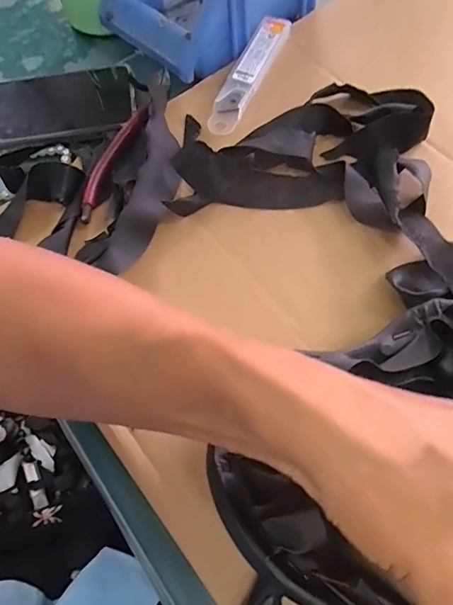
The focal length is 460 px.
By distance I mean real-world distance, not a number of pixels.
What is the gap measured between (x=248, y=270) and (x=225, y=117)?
0.444 feet

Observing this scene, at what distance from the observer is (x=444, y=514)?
0.139 metres

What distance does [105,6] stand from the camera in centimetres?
40.0

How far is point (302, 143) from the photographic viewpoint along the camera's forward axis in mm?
324

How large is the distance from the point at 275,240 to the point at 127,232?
0.327 feet

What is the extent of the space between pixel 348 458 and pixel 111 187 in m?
0.259

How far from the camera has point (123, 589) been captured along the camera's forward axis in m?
0.353

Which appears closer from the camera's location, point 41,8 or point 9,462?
point 41,8

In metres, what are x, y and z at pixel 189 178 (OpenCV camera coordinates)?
(-0.026, -0.087, 0.325)

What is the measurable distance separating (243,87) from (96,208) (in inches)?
5.97

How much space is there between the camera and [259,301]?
0.303m

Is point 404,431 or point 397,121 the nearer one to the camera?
point 404,431

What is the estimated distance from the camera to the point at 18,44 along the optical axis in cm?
45.1

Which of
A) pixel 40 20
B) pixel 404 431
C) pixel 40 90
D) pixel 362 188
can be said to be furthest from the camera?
pixel 40 20

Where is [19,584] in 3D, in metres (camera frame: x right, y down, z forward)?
(-0.153, 0.208, 0.340)

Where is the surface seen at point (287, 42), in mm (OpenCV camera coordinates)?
(52, -219, 388)

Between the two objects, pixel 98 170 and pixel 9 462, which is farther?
pixel 9 462

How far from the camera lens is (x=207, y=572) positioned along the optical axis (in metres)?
0.236

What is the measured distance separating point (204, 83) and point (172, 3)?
133 millimetres

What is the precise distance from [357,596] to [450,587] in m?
0.045

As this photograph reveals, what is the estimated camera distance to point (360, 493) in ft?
0.459

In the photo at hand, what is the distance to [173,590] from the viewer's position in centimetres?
24.8

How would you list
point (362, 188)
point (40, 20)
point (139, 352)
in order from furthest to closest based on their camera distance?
point (40, 20)
point (362, 188)
point (139, 352)
